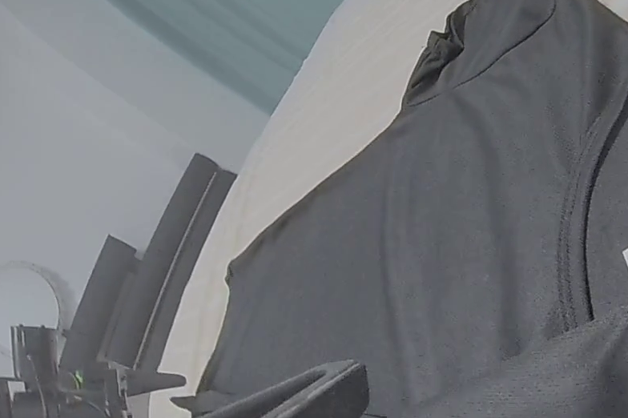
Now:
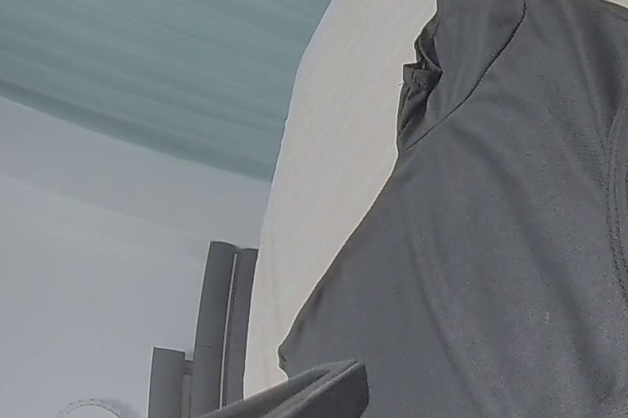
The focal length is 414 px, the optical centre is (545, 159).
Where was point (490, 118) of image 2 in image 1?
[492, 97]
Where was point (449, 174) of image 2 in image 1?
[440, 137]
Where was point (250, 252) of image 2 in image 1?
[230, 174]
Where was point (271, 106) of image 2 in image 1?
[294, 43]
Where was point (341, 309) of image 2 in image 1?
[301, 237]
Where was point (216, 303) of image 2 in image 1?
[181, 212]
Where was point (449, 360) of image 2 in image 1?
[386, 300]
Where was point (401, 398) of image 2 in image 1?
[330, 327]
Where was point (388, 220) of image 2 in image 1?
[372, 166]
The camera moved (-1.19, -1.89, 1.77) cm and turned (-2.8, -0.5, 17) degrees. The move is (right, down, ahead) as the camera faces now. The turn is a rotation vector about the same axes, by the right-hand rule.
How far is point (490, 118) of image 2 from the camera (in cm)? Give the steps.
Match in image 1: (492, 97)
Lens distortion: small
With the camera's turn undone = (492, 97) rotated by (2.8, 0.5, -17) degrees = (476, 94)
Disparity in y = 94 - 118 = -24 px
Pixels from centre = 94 - 159 = -65 px
Depth = (focal length * move down - pixels from centre * move ahead) / disparity = (414 * (-1.89) - (-65) * 1.77) / (-24) = (-782.46 - (-115.05)) / (-24) = -667.41 / (-24) = 27.8 cm
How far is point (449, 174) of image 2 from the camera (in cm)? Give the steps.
Match in image 1: (440, 137)
Lens distortion: small
With the camera's turn undone = (440, 137) rotated by (2.8, 0.5, -17) degrees = (439, 148)
Disparity in y = 148 - 174 = -26 px
Pixels from centre = 148 - 159 = -11 px
Depth = (focal length * move down - pixels from centre * move ahead) / disparity = (414 * (-1.89) - (-11) * 1.77) / (-26) = (-782.46 - (-19.47)) / (-26) = -762.99 / (-26) = 29.3 cm
